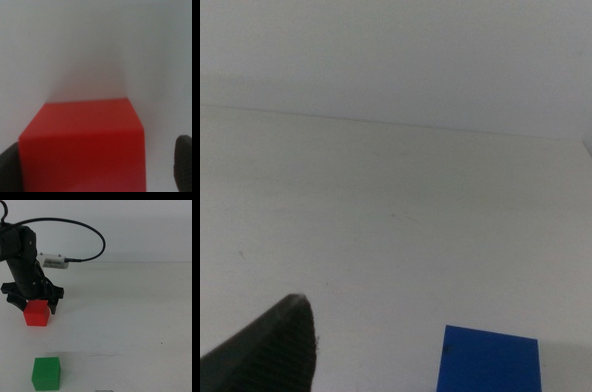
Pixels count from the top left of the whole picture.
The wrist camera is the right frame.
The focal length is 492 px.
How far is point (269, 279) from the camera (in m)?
0.354
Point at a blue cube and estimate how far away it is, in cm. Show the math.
Location: (491, 358)
Edge pixels: (440, 358), (538, 358)
Size in pixels = 538 - 440 = 98 px
Physical size: about 5.1 cm
Distance from the camera = focal length * physical size / size in pixels = 492 * 5.1 / 98 = 25.6 cm
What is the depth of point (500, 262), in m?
0.405
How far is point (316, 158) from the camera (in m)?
0.531
